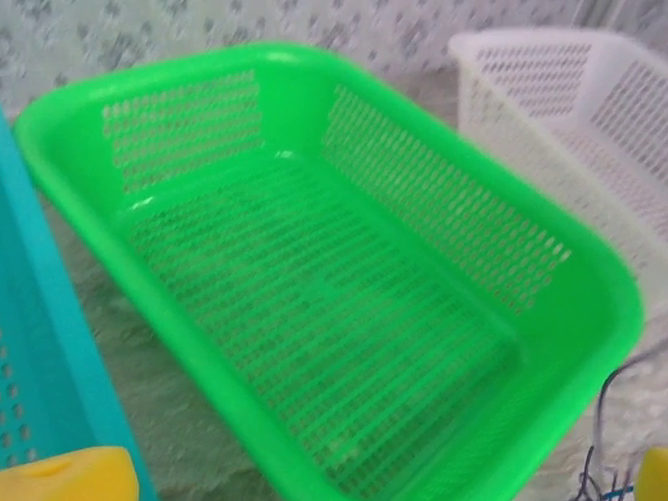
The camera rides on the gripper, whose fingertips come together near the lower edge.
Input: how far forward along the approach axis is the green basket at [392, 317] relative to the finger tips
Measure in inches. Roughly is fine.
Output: Around 10 inches forward.
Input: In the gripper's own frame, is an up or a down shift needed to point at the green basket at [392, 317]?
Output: You'd move down.
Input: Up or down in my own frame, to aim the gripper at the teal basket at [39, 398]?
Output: You'd move down.
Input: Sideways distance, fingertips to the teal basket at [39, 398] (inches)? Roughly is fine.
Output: 8 inches left, roughly.
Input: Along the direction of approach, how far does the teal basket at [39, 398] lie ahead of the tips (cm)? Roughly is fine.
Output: Approx. 17 centimeters.
